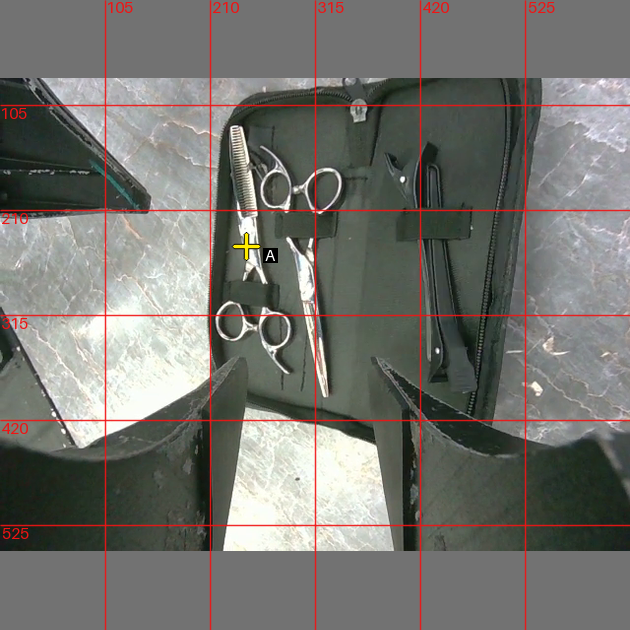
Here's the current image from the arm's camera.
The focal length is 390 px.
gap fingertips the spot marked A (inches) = 5.6
